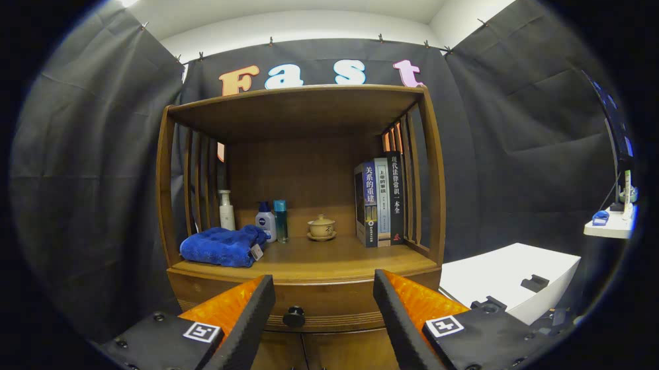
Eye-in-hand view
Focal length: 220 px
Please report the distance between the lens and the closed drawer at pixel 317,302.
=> Roughly 33.7 cm.
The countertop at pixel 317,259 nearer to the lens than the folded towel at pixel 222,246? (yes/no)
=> No.
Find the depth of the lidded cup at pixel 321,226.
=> Roughly 62.7 cm.
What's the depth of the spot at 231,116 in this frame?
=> Roughly 47.0 cm.
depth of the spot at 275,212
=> Roughly 63.5 cm.
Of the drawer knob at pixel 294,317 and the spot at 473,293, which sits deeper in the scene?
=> The spot at 473,293.
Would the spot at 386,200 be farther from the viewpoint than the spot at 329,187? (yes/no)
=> No.
